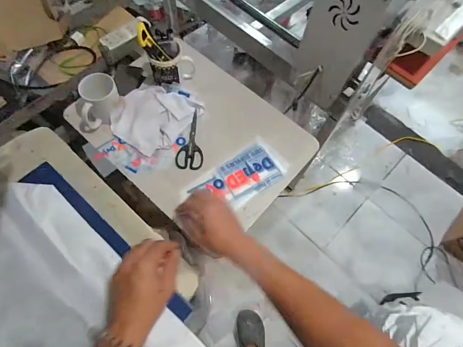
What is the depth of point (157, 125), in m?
0.719
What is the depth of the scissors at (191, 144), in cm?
72.8
